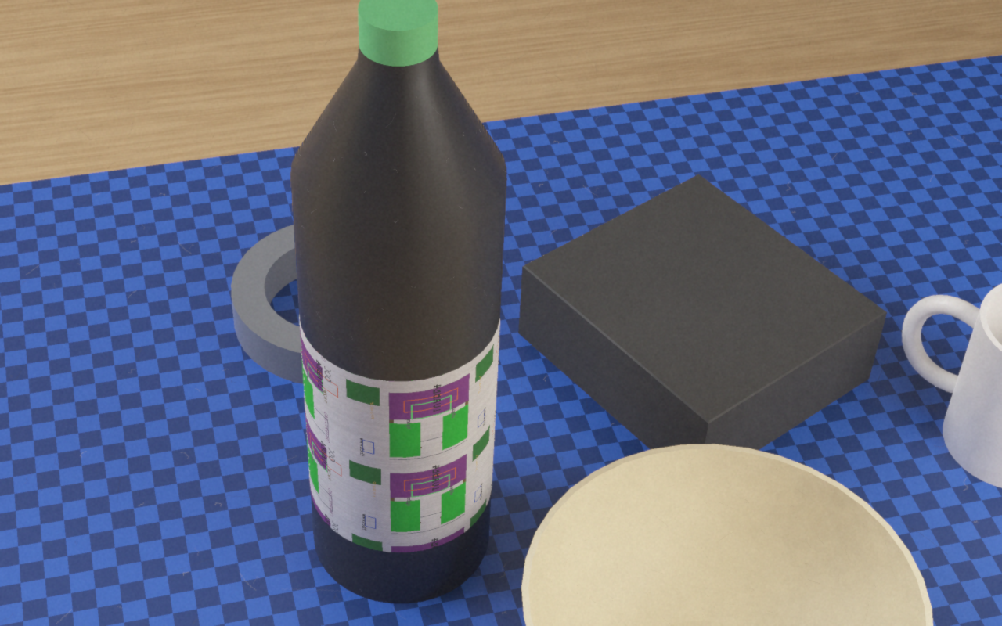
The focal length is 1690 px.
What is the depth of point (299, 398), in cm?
91.0
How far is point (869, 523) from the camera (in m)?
0.78
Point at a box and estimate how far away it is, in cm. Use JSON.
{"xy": [698, 321], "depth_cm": 88.8}
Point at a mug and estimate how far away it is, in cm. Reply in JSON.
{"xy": [974, 383], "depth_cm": 86.0}
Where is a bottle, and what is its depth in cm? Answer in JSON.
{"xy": [399, 314], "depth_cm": 68.0}
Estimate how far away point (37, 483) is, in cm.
86.0
